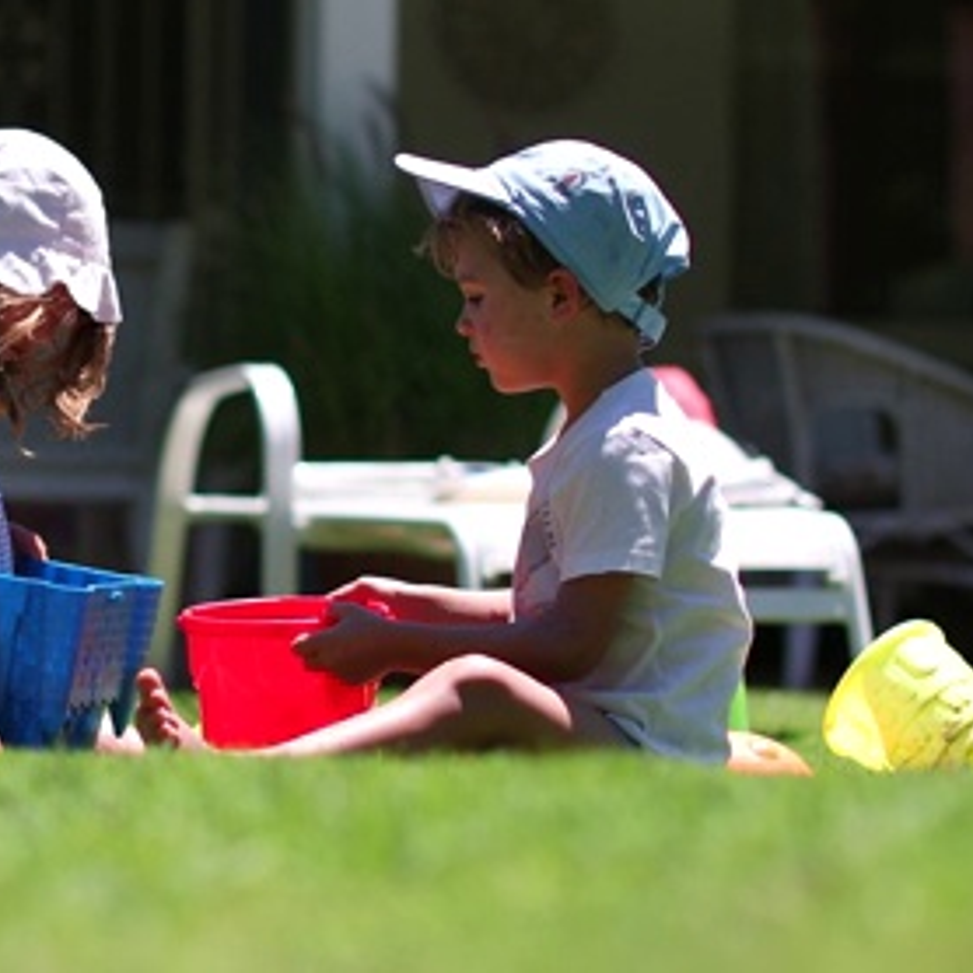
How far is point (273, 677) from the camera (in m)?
8.062
